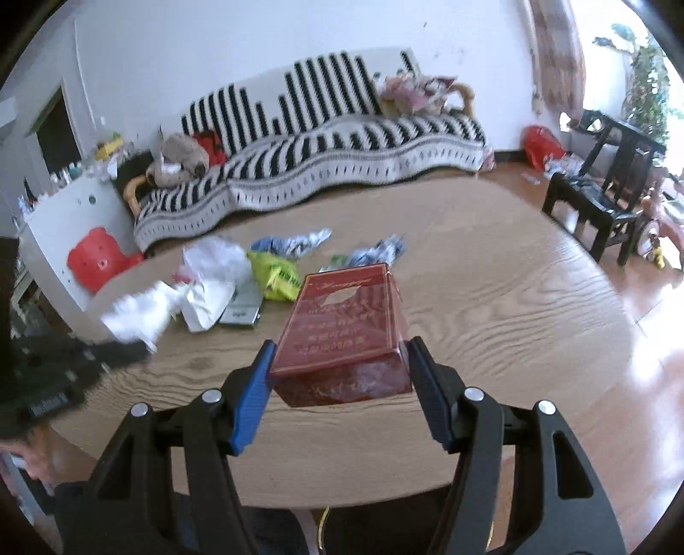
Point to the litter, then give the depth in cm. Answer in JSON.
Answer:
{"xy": [239, 277], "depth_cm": 34.4}

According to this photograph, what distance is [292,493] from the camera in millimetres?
166

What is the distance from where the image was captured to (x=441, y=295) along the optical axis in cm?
29.7

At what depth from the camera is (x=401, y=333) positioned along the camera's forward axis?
116 millimetres

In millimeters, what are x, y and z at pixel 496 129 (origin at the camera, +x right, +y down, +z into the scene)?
(1167, -1149, 1508)

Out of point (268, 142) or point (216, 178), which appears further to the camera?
point (268, 142)

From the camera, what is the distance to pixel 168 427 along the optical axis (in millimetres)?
63

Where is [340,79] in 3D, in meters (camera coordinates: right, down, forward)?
(-0.020, -1.119, 1.151)

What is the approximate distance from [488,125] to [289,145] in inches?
59.49

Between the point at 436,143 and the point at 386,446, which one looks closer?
the point at 386,446

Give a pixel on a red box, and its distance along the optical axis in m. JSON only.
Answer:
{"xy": [342, 328], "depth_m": 0.120}

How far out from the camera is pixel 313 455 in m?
0.192

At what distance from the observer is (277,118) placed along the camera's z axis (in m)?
1.224

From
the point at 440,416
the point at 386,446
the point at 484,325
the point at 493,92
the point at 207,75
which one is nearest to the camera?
the point at 440,416

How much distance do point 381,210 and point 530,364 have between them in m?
0.366

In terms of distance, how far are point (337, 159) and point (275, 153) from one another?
11.19 inches

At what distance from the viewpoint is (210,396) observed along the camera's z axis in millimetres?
75

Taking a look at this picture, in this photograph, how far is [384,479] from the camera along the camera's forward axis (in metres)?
0.165

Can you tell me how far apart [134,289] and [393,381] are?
663 mm
